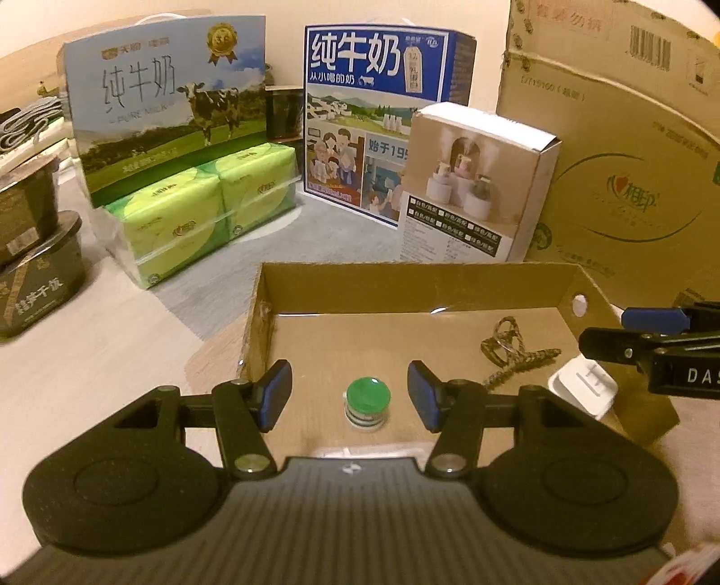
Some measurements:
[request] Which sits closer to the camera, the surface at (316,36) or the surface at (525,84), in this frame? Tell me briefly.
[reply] The nearer one is the surface at (525,84).
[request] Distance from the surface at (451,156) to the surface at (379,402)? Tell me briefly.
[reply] Around 224 millimeters, point to point.
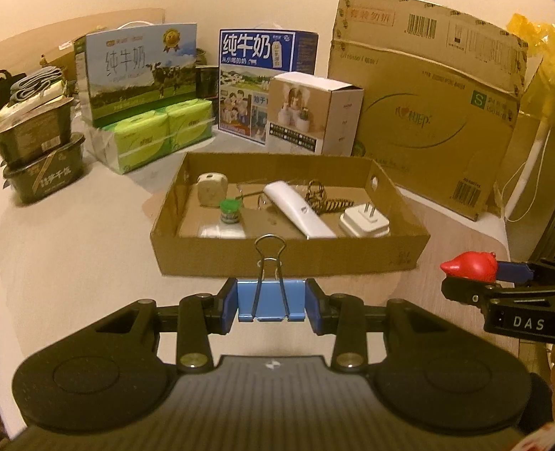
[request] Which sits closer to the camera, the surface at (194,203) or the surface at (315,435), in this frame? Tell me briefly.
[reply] The nearer one is the surface at (315,435).
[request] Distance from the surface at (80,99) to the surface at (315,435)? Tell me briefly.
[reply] Around 662 millimeters, point to point.
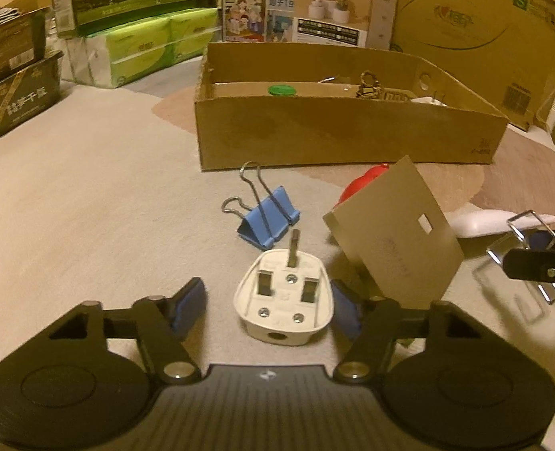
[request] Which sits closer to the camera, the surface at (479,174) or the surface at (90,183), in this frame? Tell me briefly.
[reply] The nearer one is the surface at (90,183).
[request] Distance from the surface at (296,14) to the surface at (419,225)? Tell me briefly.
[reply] Around 410 millimeters, point to point.
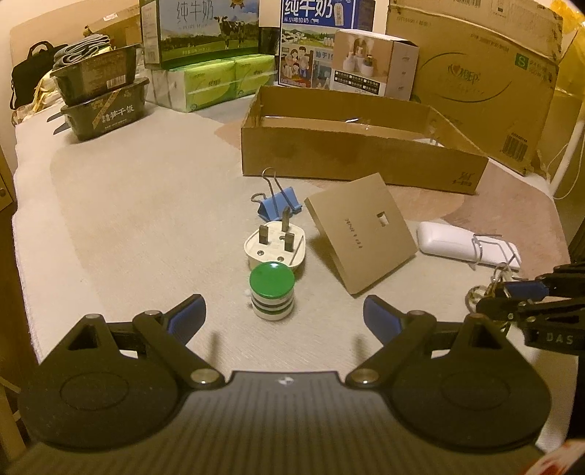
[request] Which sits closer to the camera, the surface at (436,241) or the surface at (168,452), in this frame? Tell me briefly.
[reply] The nearer one is the surface at (168,452).
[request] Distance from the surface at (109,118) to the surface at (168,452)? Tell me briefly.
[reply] Around 585 millimeters, point to point.
